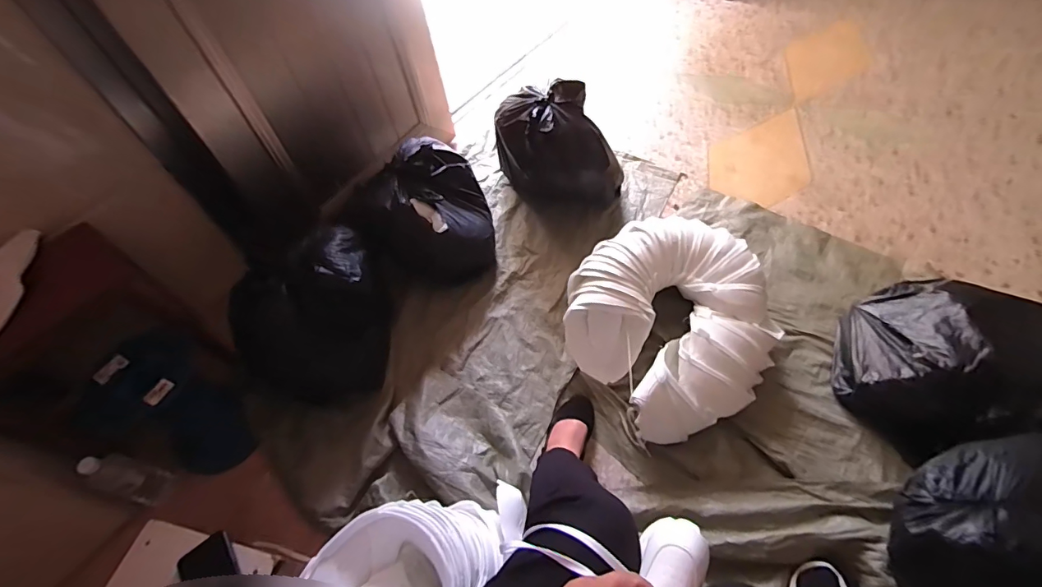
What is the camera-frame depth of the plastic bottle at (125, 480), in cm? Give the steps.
Edge pixels: (78, 462), (168, 492)
True span across the line of sight ≈ 19.0 cm
Span in pixels = √((168 − 78)² + (492 − 462)²) = 95 px
Focal length ≈ 460 px
Distance from the camera = focal length × true span ÷ span in pixels = 460 × 19.0 ÷ 95 = 92.0 cm
